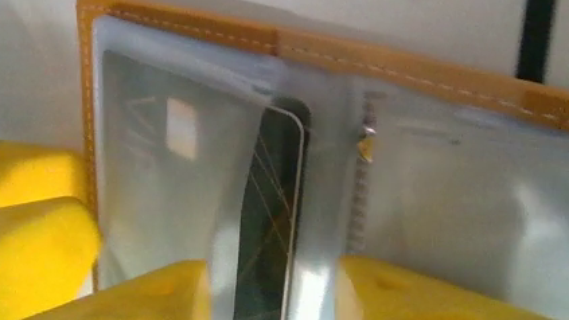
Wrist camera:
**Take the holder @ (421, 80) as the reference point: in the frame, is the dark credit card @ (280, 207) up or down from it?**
down

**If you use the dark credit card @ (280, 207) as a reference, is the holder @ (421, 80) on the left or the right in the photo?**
right

